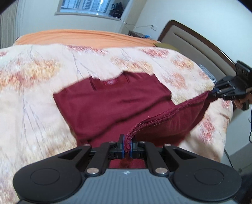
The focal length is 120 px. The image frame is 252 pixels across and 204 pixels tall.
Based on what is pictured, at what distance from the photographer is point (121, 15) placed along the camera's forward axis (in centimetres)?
223.4

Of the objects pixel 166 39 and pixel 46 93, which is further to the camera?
pixel 166 39

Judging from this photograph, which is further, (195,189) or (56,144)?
(56,144)

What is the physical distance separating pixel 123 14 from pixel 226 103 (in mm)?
2700

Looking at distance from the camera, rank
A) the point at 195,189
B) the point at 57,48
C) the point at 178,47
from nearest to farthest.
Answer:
the point at 195,189 < the point at 57,48 < the point at 178,47

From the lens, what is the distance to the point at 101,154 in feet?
0.263

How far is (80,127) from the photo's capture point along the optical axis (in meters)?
0.264

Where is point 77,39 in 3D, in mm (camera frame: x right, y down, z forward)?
(-440, -628, 849)

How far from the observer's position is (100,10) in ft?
7.048

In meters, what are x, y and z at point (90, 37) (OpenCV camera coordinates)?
(-0.365, -0.722, 0.967)

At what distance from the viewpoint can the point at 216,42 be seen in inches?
47.01

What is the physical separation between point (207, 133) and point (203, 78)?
0.633 metres

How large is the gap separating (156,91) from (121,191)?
1.532 feet

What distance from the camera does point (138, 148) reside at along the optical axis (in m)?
0.098

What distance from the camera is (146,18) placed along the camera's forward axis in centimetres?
203.4

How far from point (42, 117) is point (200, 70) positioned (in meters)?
1.197

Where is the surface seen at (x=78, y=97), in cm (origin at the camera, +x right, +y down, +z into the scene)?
(-13.9, -3.4, 31.5)

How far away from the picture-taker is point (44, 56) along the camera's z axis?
336 millimetres

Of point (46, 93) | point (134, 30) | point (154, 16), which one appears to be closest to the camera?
point (46, 93)

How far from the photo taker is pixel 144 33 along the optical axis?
2.202 metres

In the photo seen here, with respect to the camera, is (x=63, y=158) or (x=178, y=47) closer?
(x=63, y=158)

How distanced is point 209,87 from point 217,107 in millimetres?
241

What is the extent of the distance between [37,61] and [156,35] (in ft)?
7.736
